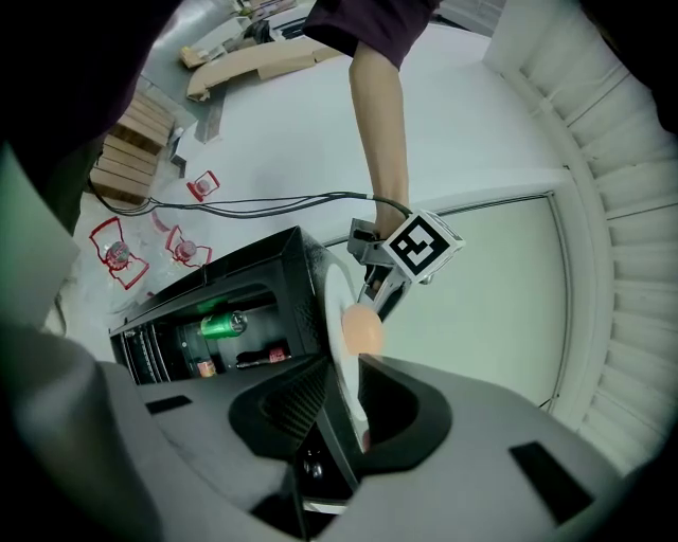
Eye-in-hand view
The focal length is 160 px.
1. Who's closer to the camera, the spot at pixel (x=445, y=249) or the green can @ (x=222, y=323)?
The spot at pixel (x=445, y=249).
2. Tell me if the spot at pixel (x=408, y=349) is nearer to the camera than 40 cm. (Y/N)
N.
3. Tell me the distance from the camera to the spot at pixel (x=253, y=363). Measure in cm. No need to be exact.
38 cm.
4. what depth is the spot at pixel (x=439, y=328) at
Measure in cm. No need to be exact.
74 cm.
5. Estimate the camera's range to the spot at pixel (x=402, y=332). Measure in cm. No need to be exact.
77 cm.
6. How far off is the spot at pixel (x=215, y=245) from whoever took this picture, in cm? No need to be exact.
70 cm.
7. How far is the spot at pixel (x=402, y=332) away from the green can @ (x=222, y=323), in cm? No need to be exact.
76 cm.
